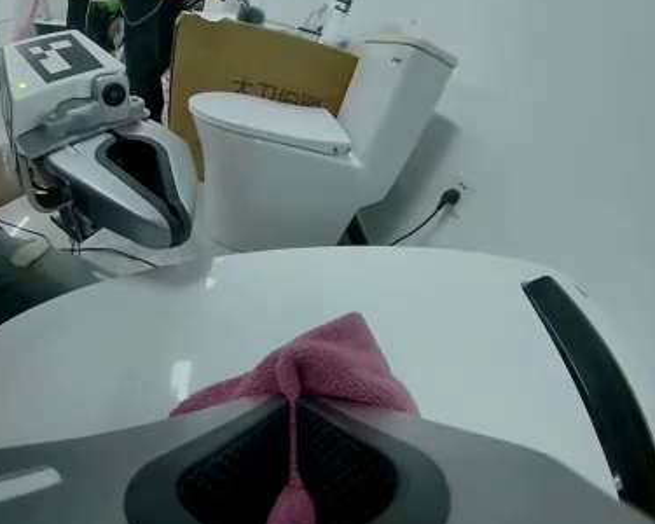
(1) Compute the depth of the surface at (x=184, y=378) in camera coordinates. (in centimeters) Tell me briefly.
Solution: It's about 11.1 cm away.
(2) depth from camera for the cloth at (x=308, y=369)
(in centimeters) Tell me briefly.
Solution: Looks like 10.7 cm.
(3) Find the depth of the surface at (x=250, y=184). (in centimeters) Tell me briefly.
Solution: Close to 65.9 cm.
